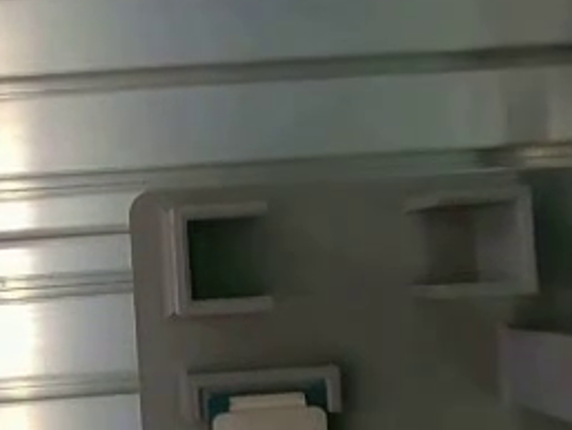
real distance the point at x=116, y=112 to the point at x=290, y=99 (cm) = 7
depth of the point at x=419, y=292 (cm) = 35
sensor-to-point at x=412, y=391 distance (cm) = 35
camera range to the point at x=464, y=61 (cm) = 37
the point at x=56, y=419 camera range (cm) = 33
